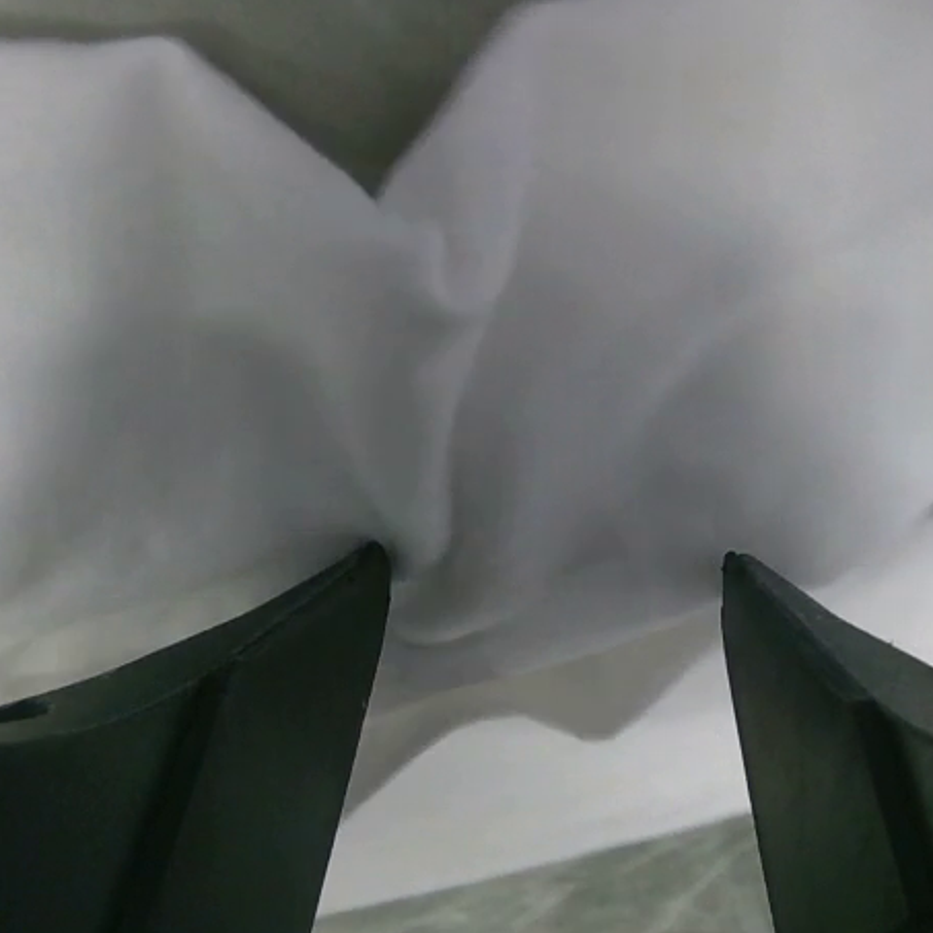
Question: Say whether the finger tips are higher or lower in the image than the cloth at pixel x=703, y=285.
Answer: The finger tips are lower in the image.

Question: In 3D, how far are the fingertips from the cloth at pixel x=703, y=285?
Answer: It's 0.058 m.

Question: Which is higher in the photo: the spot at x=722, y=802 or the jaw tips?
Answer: The jaw tips are higher in the photo.

